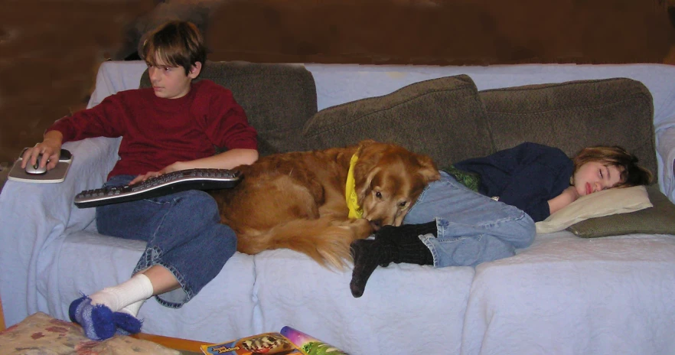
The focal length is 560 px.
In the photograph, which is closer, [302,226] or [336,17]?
[302,226]

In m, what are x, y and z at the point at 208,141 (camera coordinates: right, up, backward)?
(-0.53, 0.15, -2.28)

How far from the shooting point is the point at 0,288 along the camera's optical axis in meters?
1.92

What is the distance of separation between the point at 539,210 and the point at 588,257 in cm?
41

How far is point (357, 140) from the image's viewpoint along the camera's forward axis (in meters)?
2.37

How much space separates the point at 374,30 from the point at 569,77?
1042mm

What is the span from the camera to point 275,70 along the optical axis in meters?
2.52

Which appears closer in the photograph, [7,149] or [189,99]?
[189,99]

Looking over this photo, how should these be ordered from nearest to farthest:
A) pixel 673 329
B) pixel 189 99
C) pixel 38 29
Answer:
pixel 673 329 → pixel 189 99 → pixel 38 29

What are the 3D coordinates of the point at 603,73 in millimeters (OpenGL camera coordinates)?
(1235, 485, -2584)

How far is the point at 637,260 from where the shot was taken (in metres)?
1.74

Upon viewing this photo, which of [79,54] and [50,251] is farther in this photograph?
[79,54]

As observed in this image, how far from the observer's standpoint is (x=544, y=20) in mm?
3016

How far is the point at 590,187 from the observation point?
2.22 meters

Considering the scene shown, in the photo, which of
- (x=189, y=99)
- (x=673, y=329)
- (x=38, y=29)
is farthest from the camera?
(x=38, y=29)

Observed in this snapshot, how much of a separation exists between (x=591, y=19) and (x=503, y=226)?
1.72m

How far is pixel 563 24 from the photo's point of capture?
3014mm

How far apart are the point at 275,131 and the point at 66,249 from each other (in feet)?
3.20

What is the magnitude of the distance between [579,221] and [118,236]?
1690 mm

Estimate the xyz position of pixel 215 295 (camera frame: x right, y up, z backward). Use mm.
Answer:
(-399, -387, -1820)

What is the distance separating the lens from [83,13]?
115 inches

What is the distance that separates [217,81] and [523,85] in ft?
4.62

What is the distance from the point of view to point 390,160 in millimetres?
2104
